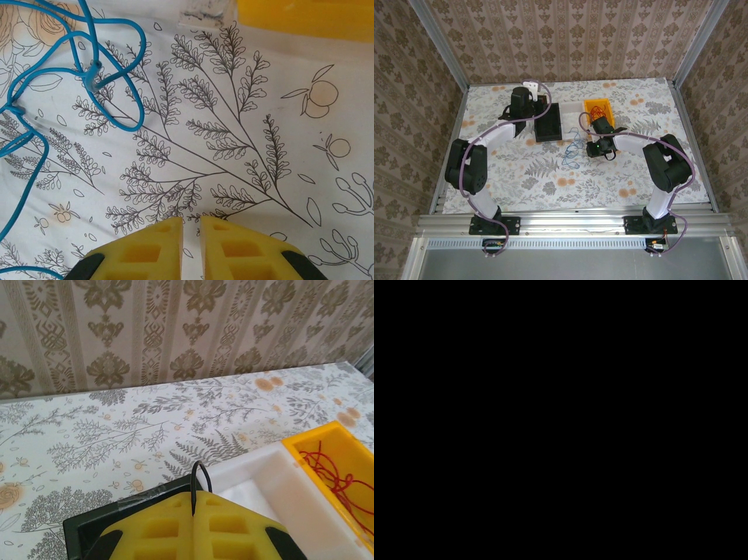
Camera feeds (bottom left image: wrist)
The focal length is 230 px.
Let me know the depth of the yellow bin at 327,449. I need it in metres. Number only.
0.343

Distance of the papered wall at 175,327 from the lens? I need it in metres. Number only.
0.361

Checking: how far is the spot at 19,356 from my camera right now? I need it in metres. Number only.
0.310

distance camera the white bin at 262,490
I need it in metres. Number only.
0.312

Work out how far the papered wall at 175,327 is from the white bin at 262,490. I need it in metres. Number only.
0.279

